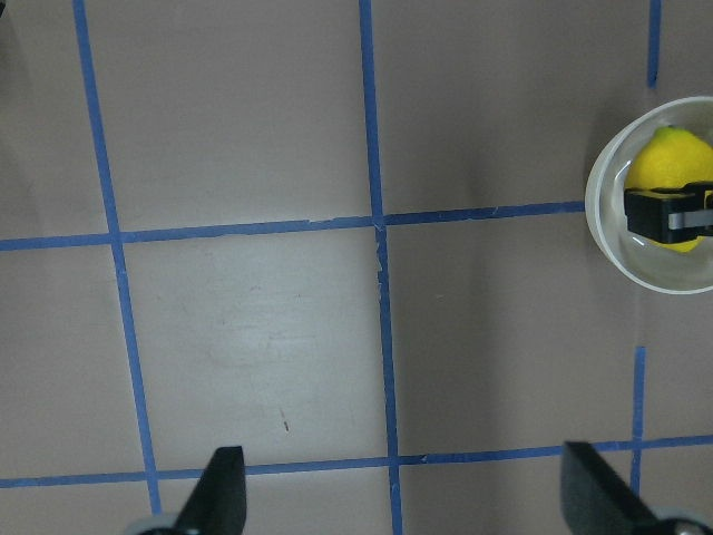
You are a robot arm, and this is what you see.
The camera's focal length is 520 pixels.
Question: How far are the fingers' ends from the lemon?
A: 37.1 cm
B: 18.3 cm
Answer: A: 37.1 cm

